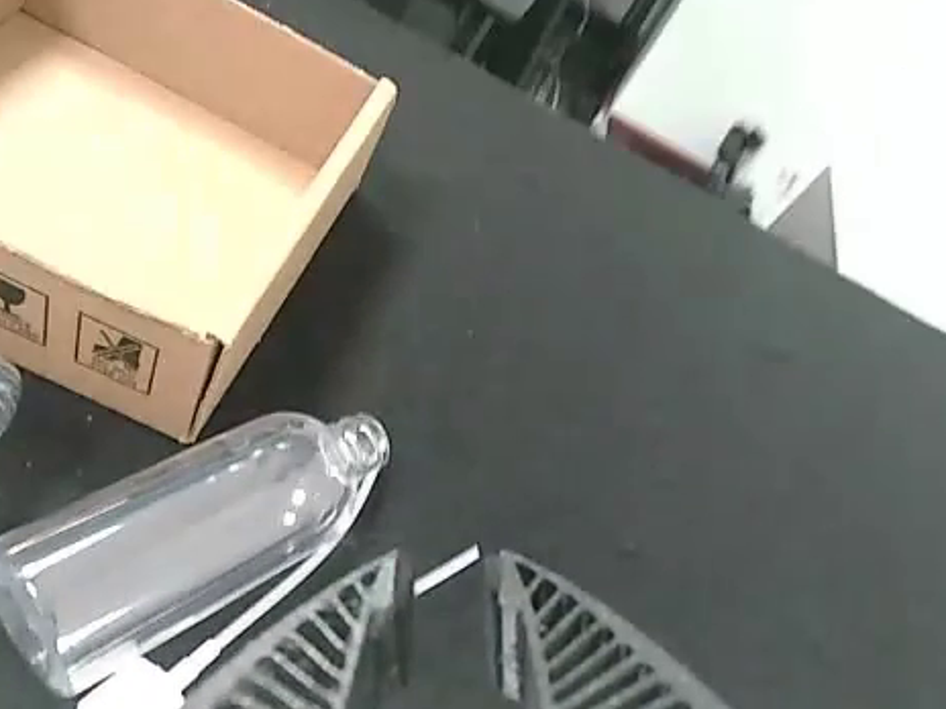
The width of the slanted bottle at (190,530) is 4.2 cm.
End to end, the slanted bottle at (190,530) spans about 12.2 cm.
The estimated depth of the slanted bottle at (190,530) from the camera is 23.7 cm.
